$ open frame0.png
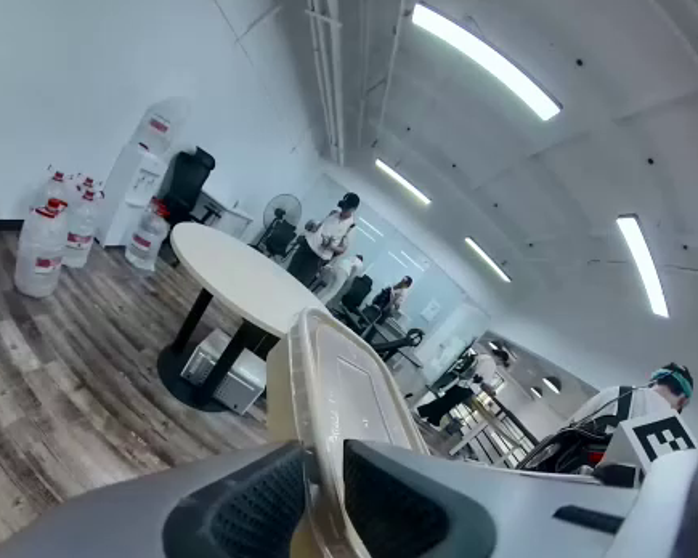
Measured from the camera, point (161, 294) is 1.68 m away.
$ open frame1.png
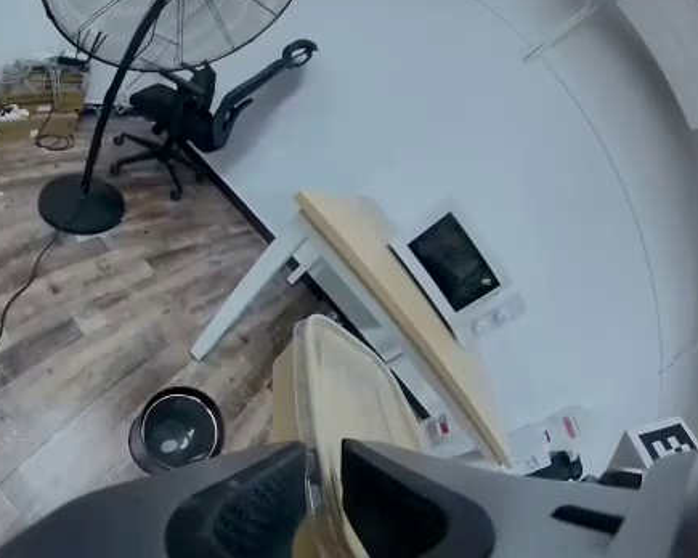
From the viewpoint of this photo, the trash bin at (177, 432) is 0.61 m away.
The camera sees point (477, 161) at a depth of 1.47 m.
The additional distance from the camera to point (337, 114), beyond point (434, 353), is 1.03 m.
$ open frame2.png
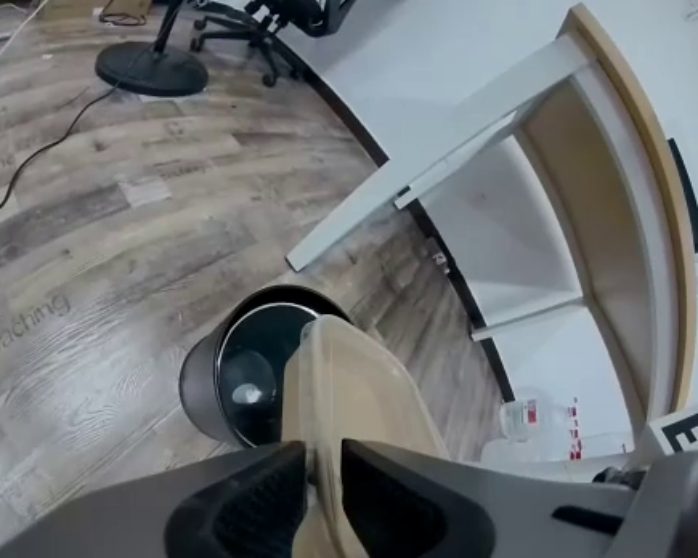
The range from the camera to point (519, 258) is 1.40 m.
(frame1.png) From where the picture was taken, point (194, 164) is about 1.74 m away.
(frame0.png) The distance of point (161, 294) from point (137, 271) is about 0.33 m.
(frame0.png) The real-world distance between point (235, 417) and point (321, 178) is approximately 5.51 m.
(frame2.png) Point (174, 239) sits 0.50 m from the camera.
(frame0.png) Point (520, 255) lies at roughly 5.00 m from the camera.
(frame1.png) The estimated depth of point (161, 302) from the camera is 0.91 m.
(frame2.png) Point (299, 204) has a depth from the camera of 0.86 m.
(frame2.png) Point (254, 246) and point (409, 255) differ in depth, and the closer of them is point (254, 246).
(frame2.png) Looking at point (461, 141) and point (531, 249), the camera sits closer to point (461, 141).
